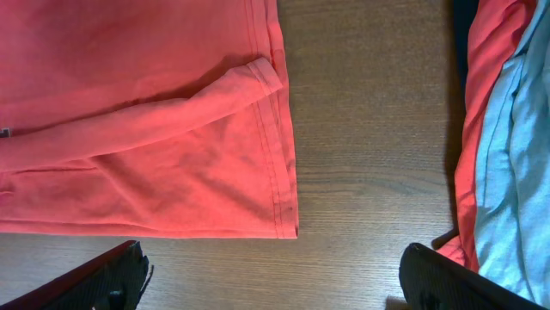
side-to-side offset of the light grey-blue garment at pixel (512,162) from fingertips
right by 0.188 m

What forward advance puts the fingertips level with the light grey-blue garment?
0.125 m

